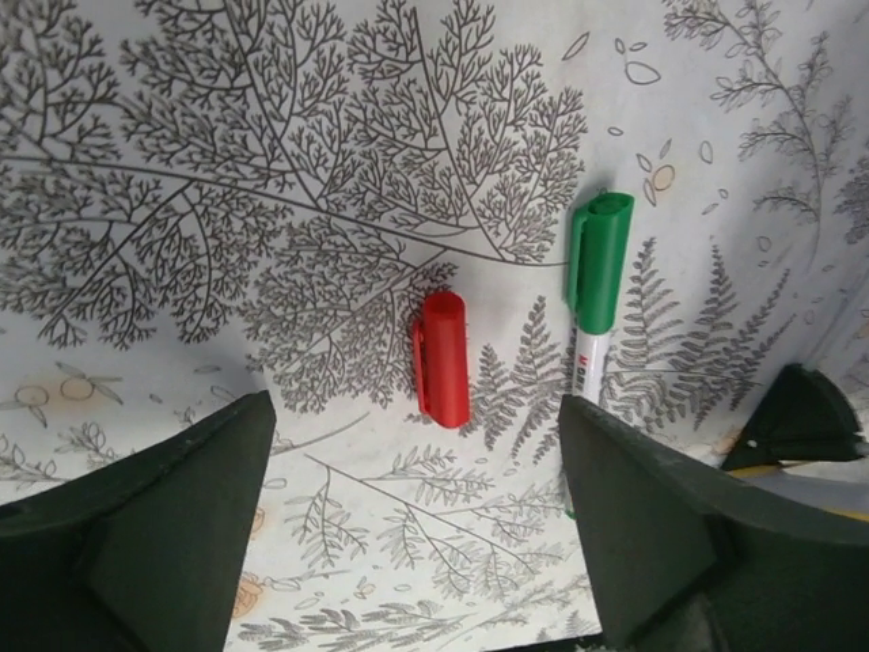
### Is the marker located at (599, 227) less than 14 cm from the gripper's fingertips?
Yes

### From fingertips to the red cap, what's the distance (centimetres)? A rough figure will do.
~2 cm

